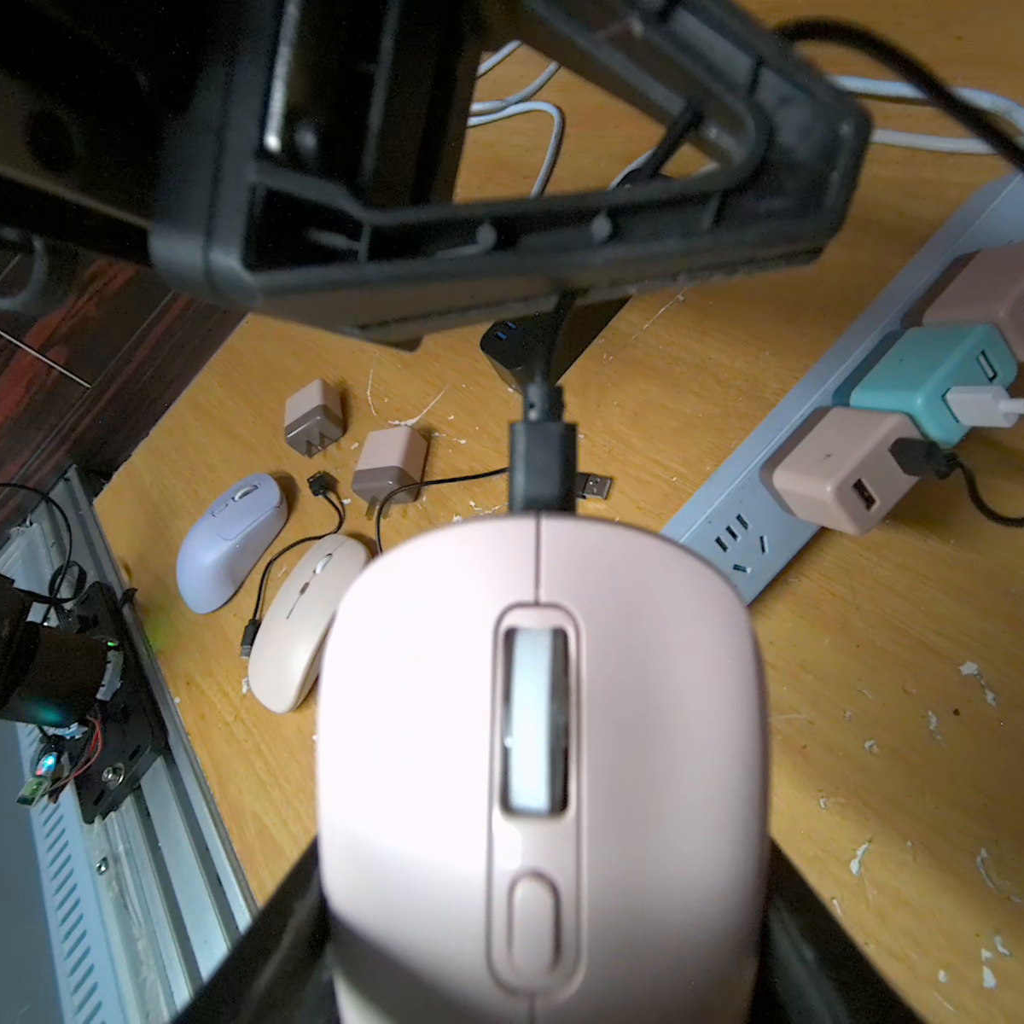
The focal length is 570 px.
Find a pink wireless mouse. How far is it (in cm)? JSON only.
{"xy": [540, 701], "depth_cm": 6.6}
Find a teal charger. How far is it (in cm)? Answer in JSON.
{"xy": [933, 360], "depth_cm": 20.8}
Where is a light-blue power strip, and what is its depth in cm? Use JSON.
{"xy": [734, 524], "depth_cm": 24.7}
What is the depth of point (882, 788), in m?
0.22
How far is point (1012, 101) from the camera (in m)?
0.31
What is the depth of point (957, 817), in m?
0.20
